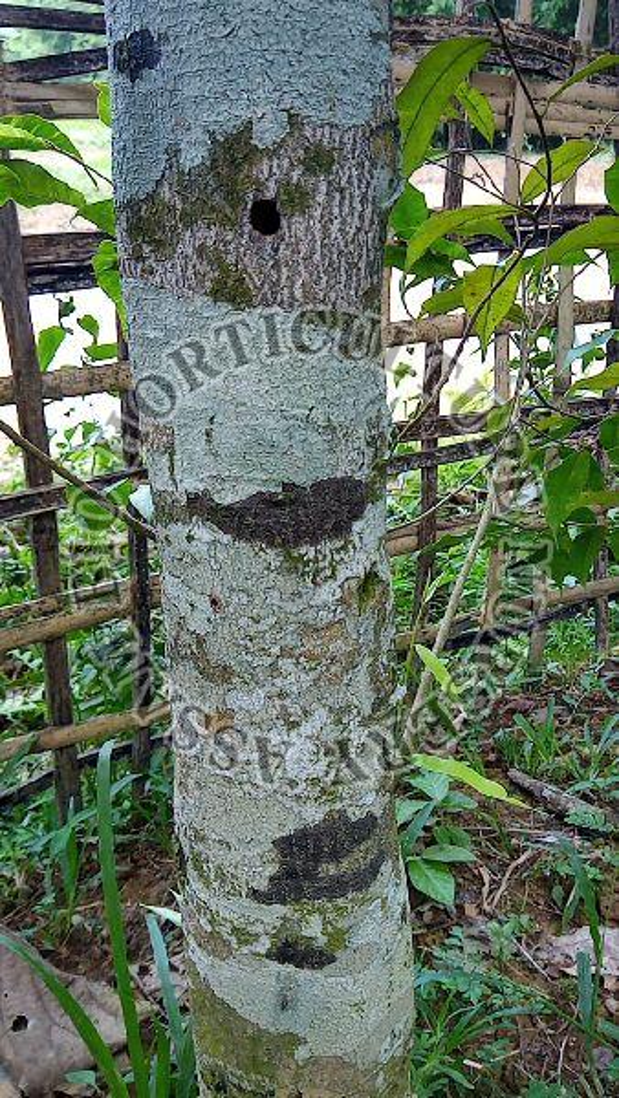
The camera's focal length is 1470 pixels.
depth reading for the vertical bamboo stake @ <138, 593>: 180 centimetres.
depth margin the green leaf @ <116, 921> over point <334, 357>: 28 centimetres.
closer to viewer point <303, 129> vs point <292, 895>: Point <303, 129>.
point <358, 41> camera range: 84 centimetres.
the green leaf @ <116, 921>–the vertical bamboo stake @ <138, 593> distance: 69 centimetres.
